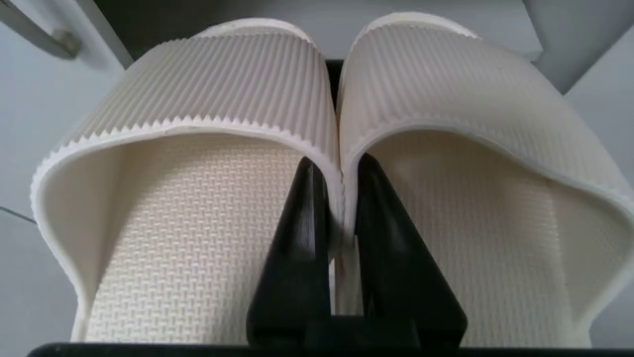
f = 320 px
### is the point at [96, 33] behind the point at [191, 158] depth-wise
yes

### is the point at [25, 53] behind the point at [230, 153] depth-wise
yes

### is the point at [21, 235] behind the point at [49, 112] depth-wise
yes

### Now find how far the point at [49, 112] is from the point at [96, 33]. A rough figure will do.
approx. 0.10 meters

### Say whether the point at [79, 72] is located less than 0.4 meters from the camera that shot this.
yes

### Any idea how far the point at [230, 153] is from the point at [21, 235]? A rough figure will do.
approx. 0.50 meters

